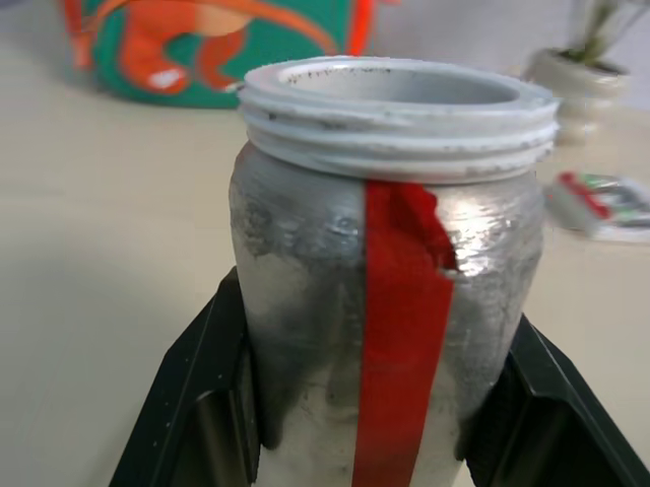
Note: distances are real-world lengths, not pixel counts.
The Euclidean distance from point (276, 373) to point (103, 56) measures 349 mm.
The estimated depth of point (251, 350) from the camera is 67 mm.
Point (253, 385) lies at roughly 70 mm from the camera.
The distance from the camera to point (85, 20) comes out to 317 mm.
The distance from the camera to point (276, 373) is 63 mm.
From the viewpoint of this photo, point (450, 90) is 73 mm away.
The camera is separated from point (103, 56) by 318 mm.
